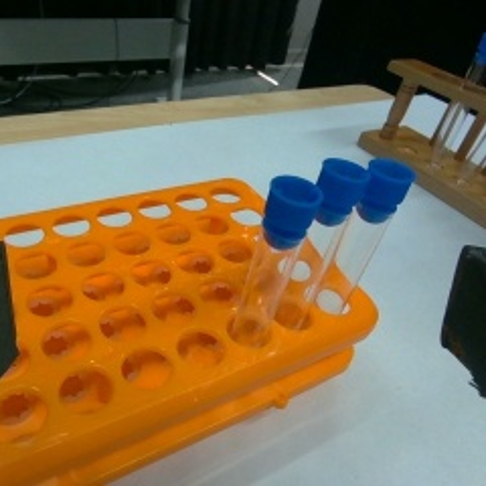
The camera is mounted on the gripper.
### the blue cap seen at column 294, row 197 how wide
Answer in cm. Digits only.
1.4

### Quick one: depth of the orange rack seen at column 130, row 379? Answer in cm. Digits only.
16.2

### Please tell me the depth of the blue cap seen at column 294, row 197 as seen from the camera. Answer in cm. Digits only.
13.7

